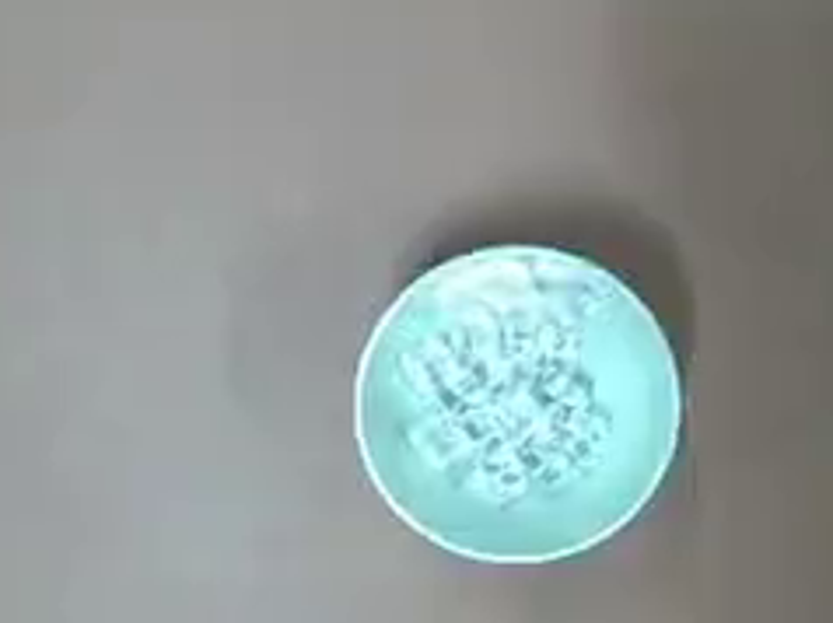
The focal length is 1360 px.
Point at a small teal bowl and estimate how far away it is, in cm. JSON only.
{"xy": [491, 288], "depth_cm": 58.9}
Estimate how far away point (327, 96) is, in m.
0.593
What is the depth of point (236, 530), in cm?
62.2
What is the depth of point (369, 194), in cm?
60.0
